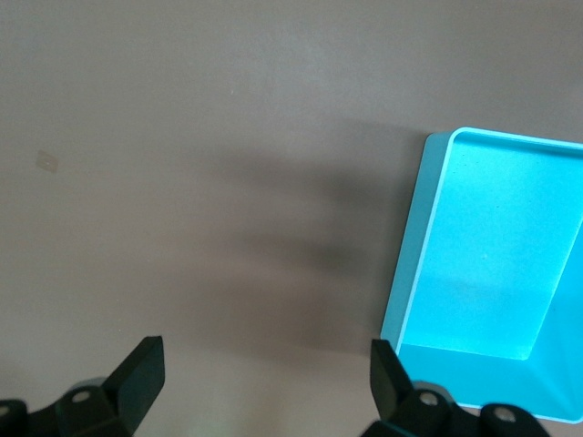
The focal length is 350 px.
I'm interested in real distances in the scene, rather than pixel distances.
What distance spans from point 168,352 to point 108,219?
0.730 feet

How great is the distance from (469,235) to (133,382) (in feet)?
1.487

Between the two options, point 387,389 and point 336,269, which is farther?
point 336,269

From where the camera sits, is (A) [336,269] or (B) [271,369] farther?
(B) [271,369]

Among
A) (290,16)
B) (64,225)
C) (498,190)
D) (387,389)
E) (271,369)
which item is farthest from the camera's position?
(271,369)

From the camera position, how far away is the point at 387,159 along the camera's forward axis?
1.461ft

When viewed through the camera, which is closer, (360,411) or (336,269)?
(336,269)

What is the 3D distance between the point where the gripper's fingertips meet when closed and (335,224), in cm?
32.0

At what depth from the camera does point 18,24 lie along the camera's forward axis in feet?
1.379

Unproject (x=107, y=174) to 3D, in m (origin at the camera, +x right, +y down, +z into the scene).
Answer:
(-0.248, -0.061, 0.467)

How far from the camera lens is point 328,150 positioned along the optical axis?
44.5 centimetres

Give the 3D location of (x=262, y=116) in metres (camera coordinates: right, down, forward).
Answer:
(-0.038, -0.128, 0.438)

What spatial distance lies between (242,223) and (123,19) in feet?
0.931

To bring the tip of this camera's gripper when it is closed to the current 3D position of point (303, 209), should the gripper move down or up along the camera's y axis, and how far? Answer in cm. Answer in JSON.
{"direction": "up", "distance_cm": 7.3}

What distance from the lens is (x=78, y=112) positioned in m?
0.446

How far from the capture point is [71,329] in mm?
539

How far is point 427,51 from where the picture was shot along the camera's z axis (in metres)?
0.408

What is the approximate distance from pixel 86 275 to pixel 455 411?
539 mm

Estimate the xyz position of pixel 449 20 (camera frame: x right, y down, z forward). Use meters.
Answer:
(0.177, -0.228, 0.398)

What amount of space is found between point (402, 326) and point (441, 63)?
0.310 meters

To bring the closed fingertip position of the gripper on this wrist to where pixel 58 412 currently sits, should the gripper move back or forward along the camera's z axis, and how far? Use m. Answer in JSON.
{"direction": "back", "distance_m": 0.064}

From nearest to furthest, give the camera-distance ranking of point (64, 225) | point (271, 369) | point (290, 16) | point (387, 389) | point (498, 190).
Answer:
point (387, 389)
point (290, 16)
point (498, 190)
point (64, 225)
point (271, 369)

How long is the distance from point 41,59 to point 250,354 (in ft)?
1.588

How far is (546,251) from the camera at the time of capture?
18.48 inches

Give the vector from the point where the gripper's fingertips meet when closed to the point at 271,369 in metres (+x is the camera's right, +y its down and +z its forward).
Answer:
(-0.023, 0.171, 0.379)

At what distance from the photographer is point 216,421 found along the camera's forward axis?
57.8cm

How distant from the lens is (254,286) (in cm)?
50.3
